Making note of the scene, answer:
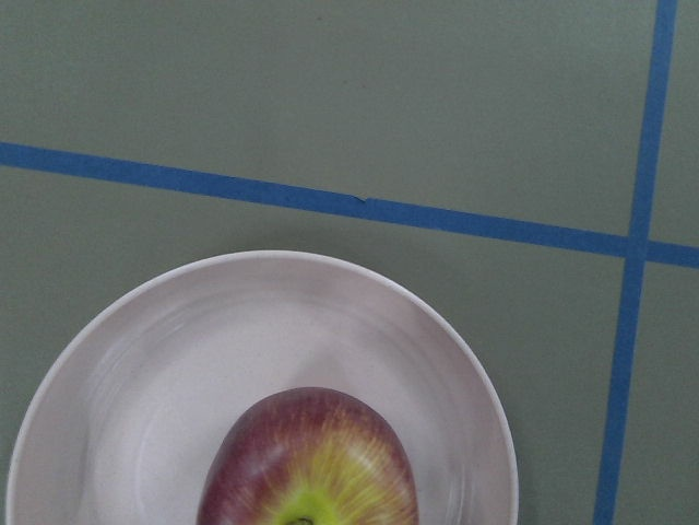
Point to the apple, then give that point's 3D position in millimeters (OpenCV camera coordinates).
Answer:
(310, 466), at (-13, 66, 167)

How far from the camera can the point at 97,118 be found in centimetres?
22.0

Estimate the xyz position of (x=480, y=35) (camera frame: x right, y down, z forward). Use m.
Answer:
(0.060, -0.105, 0.233)

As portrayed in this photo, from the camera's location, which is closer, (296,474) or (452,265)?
(296,474)

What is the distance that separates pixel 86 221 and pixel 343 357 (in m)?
0.13

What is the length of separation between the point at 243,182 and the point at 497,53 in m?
0.13

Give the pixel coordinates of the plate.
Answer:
[198, 362]

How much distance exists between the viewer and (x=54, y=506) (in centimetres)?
20.2

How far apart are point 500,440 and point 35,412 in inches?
7.19

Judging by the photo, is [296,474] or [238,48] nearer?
[296,474]

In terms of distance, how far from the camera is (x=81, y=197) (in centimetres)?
21.9

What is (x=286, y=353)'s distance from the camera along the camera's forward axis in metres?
0.22

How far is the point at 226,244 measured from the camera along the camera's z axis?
0.22 m

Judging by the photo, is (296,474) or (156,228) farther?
(156,228)

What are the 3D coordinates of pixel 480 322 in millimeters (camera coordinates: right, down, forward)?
(60, 26, 233)

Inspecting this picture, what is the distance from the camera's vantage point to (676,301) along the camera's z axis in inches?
9.46

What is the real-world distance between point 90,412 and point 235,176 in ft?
0.38

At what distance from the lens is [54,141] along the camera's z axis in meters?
0.22

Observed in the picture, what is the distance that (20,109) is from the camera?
217mm
